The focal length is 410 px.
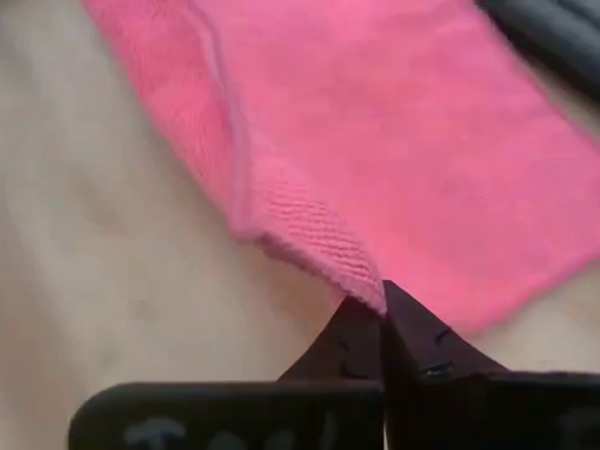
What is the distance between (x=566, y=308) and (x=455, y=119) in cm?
12.0

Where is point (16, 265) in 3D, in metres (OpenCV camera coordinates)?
(-0.149, 0.022, 0.224)

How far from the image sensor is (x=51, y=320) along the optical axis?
209 millimetres

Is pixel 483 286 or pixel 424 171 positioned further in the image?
pixel 424 171

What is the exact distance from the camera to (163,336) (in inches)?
7.91

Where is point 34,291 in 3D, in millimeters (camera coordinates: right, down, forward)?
(-136, 34, 217)

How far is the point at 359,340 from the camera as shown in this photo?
71mm

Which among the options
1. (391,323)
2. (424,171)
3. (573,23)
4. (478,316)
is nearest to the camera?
(391,323)

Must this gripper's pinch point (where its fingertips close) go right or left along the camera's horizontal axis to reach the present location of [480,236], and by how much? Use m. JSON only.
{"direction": "right", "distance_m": 0.076}

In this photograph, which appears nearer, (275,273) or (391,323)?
(391,323)

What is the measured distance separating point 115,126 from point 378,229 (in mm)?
177

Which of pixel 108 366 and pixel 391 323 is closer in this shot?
pixel 391 323

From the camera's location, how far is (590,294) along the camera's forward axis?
0.632 feet

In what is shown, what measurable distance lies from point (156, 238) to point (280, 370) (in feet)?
0.322

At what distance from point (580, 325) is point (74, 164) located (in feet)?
0.955

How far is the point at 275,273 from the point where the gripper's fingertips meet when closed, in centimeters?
10.8

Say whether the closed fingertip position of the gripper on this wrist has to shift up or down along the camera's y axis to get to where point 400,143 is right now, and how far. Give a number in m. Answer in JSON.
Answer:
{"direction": "up", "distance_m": 0.066}

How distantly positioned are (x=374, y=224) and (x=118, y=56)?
21.5 centimetres

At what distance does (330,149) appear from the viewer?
0.762 feet

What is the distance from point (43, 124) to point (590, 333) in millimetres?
334

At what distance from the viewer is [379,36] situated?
0.265m

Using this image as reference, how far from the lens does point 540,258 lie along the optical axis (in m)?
0.200

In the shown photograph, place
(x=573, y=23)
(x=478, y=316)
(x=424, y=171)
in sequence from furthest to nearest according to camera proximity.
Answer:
(x=573, y=23), (x=424, y=171), (x=478, y=316)

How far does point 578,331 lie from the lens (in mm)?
185

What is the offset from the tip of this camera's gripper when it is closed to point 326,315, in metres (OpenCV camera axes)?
(-0.005, 0.025, 0.091)

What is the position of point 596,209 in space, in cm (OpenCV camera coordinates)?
(16.2, -0.9, 20.9)

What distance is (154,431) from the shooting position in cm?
3.7
